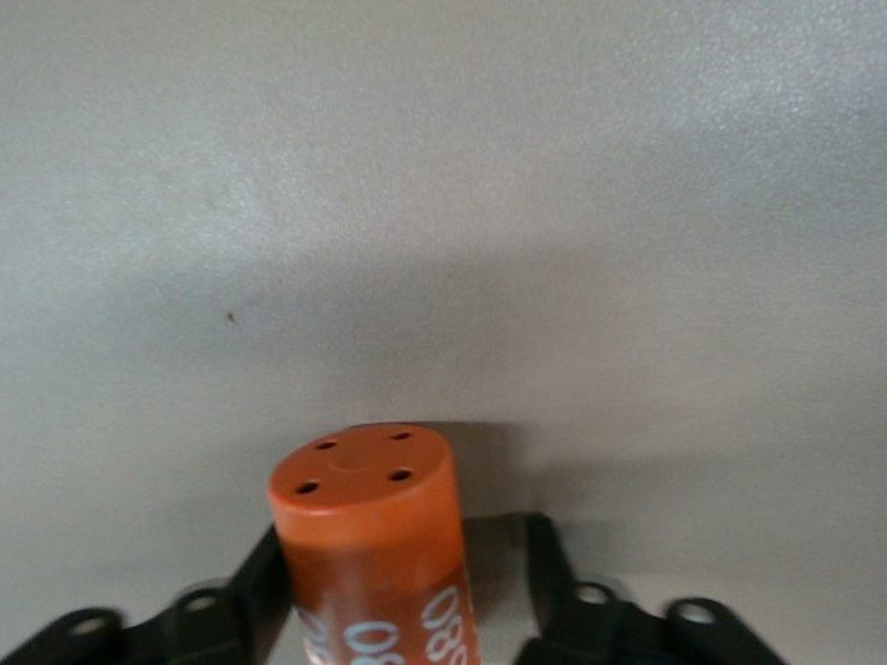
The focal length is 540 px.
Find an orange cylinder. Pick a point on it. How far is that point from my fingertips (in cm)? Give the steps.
Where the fingertips would meet: at (414, 541), depth ≈ 16.4 cm
Orange cylinder: at (365, 504), depth ≈ 11.3 cm
Forward = object depth - fingertip depth = 11.3 - 16.4 = -5.1 cm
Right of the fingertips ≈ -0.7 cm
Down from the fingertips ≈ -2.7 cm
Total distance = √(forward² + right² + down²) = √((-5.1)² + (-0.7)² + (-2.7)²) = 5.8 cm
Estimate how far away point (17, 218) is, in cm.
15.7
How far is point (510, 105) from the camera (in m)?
0.124
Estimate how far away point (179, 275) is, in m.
0.152
